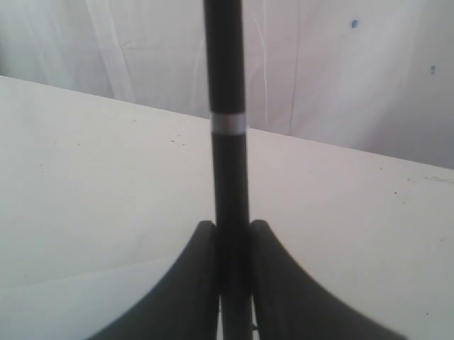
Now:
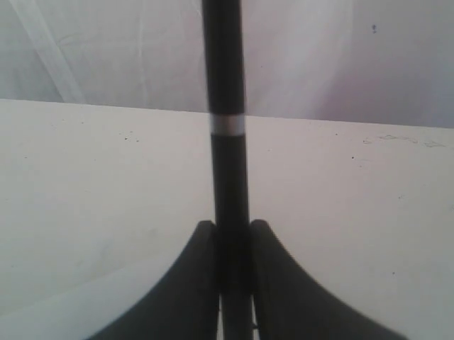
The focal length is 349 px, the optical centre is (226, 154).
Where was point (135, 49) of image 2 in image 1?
[191, 60]
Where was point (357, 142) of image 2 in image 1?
[402, 178]
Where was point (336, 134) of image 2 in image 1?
[380, 167]
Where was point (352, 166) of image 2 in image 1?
[394, 201]
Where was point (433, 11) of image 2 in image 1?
out of view
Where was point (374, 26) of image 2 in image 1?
[433, 67]
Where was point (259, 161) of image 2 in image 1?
[299, 181]
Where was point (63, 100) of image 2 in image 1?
[116, 99]
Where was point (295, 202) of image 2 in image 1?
[331, 226]
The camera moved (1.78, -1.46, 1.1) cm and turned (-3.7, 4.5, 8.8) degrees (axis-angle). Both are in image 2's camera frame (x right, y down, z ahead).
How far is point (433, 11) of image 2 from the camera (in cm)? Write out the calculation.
Match in image 1: out of view, so can't triangulate
Estimated depth ≈ 43.9 cm
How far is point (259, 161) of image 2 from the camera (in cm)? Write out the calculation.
Match in image 1: (299, 181)
Lens distortion: small
Corrected for the turn = (299, 181) rotated by (3.7, -4.5, -8.8) degrees = (272, 149)
Parallax in x = 272 - 259 = 13 px
Pixels from centre = 272 - 226 = 46 px
Depth = (focal length × move right - pixels from centre × move ahead) / parallax = (349 × 1.78 - 46 × 1.1) / 13 = (621.22 - 50.6) / 13 = 570.62 / 13 = 43.9 cm
